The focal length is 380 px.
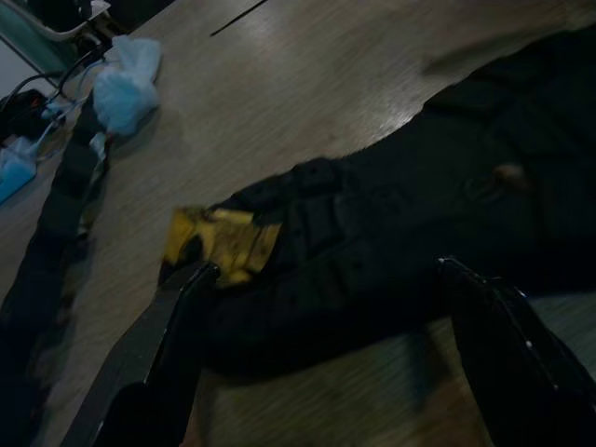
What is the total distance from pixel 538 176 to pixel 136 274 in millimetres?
204

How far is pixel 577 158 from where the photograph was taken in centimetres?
12.0

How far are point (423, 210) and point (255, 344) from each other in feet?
0.232

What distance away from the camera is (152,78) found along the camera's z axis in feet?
1.187

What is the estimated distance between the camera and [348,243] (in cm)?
12.4

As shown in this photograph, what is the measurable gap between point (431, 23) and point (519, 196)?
0.146m

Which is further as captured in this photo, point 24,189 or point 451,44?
point 24,189

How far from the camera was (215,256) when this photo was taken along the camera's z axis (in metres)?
0.151

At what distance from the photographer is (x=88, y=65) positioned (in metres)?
0.430

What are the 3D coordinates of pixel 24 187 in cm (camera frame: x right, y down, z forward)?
(-26.5, -3.3, 36.3)

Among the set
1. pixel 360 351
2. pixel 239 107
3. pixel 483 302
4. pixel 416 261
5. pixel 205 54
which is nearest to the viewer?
pixel 483 302

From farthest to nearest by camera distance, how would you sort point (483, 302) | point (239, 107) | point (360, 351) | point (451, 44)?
point (239, 107) → point (451, 44) → point (360, 351) → point (483, 302)

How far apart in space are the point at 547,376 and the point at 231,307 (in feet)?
0.328

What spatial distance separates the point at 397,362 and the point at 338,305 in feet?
0.090

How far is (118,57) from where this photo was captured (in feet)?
1.213

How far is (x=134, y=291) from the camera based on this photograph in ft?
0.705

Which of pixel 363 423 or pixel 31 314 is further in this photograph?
pixel 31 314

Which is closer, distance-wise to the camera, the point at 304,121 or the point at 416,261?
the point at 416,261

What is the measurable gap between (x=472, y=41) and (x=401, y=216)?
131 mm

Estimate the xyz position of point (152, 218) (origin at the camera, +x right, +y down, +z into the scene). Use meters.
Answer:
(-0.097, -0.002, 0.246)

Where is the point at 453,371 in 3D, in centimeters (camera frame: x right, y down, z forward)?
(4.6, 4.5, 11.6)

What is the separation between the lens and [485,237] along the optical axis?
0.111 meters

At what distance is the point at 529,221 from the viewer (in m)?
0.114
